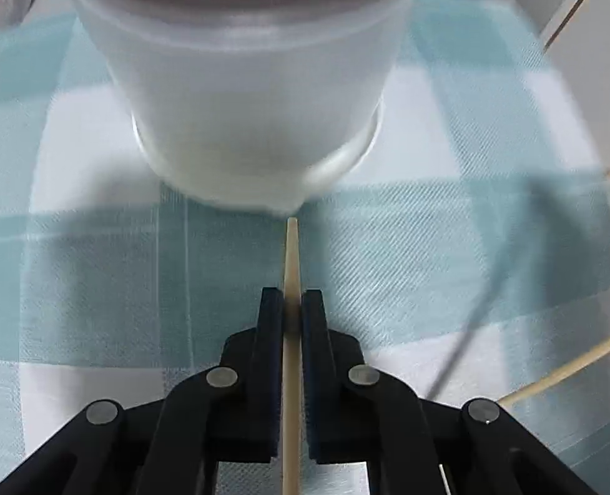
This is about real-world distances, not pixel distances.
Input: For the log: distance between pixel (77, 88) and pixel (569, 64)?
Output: roughly 17.6 in
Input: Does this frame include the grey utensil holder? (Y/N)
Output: Y
